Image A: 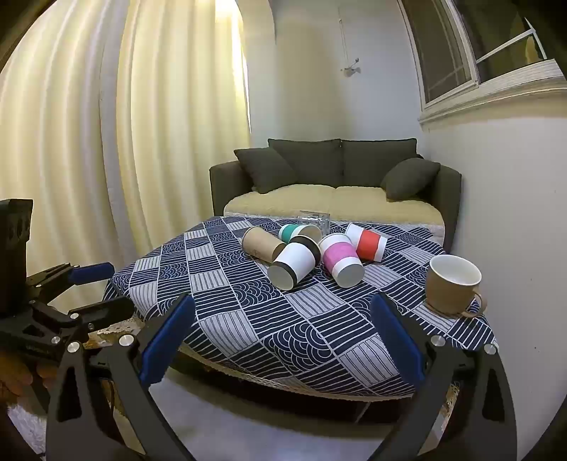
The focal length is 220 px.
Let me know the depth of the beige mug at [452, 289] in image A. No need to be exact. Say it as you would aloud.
Twenty-three centimetres.
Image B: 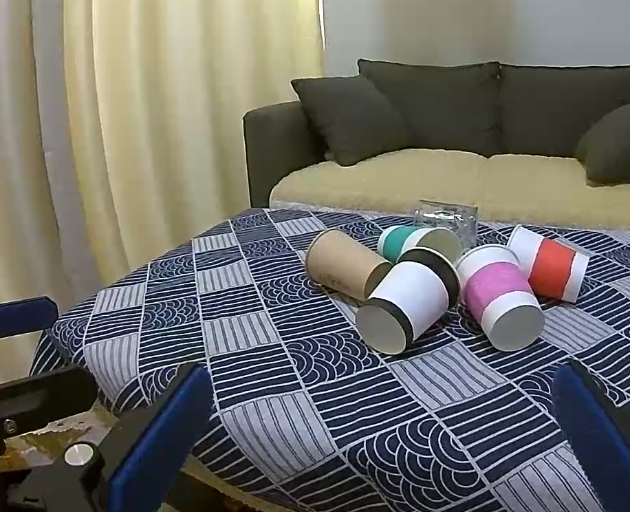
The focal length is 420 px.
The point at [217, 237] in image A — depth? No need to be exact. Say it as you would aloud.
Sixty-four centimetres.
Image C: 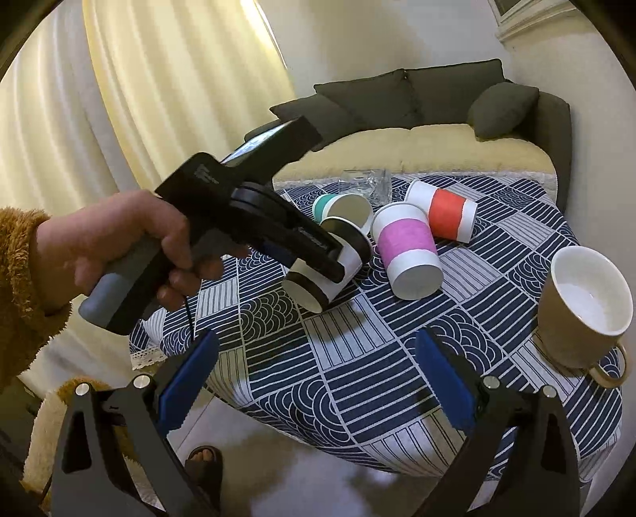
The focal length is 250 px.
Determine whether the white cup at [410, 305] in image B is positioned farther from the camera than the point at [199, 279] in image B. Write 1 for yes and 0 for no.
0
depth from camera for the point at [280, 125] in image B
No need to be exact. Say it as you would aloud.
One hundred twenty-two centimetres.
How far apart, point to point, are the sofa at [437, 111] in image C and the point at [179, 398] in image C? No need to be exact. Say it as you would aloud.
One hundred thirty-six centimetres.
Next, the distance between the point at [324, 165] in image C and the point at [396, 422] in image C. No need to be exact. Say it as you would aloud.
Eighty-eight centimetres.
